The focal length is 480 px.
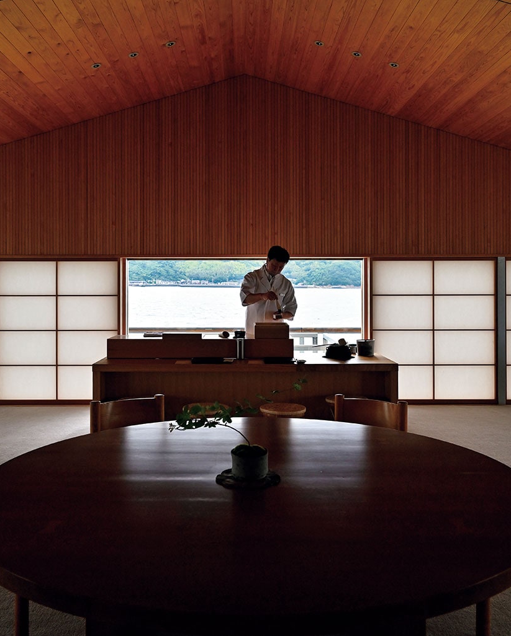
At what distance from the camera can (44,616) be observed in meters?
1.81

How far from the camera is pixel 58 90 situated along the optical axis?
479cm

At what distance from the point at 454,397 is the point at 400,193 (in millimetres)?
2514

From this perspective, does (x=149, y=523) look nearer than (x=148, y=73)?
Yes

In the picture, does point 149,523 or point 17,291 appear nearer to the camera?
point 149,523

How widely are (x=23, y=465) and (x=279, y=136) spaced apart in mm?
5066

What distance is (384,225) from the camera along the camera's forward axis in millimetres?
5732

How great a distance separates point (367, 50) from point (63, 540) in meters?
4.86

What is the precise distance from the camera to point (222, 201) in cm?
566

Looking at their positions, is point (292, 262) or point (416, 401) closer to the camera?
point (416, 401)

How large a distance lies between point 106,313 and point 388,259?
3.42m

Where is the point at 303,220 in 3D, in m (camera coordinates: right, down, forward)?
(0.57, -1.13, 5.69)

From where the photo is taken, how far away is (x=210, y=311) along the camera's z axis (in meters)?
10.1

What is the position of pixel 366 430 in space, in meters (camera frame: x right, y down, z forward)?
(0.43, 0.44, 1.88)

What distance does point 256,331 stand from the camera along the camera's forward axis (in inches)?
142

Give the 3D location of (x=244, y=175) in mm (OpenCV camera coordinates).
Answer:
(-124, -1667, 5670)

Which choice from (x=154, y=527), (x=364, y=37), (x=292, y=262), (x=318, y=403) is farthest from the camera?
(x=292, y=262)

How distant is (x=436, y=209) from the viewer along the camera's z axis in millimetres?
5739

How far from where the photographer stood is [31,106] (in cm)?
495

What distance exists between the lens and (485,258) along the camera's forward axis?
580 cm

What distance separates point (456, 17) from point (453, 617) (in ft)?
13.3

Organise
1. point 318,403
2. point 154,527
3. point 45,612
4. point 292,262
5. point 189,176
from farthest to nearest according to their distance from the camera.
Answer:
1. point 292,262
2. point 189,176
3. point 318,403
4. point 45,612
5. point 154,527

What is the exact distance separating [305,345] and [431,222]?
2359 millimetres
